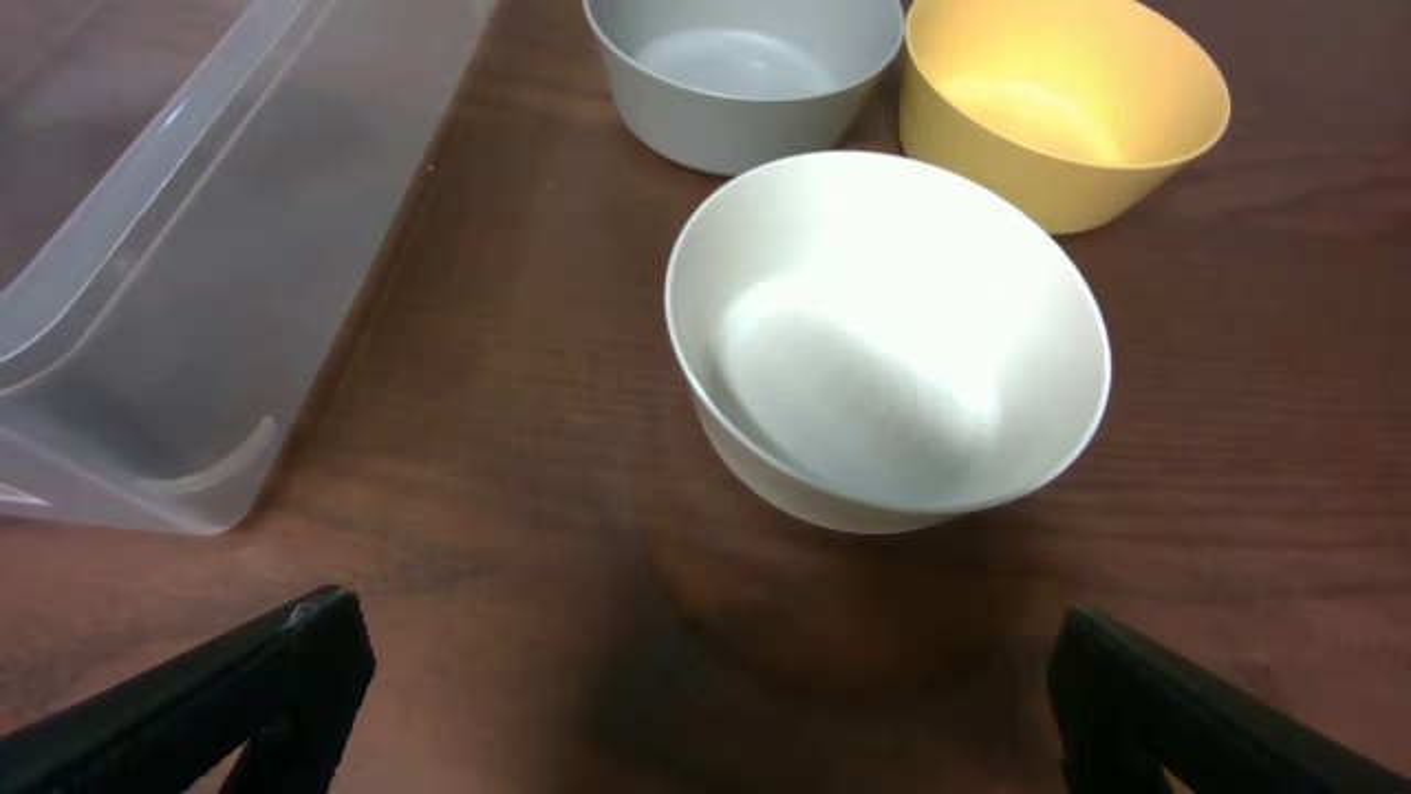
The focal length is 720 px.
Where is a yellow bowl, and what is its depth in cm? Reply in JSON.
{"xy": [1065, 95], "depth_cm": 30.8}
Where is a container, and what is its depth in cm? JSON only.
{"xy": [217, 122], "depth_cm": 14.9}
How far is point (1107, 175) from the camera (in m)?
0.229
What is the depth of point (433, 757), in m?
0.167
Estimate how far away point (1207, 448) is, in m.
0.227
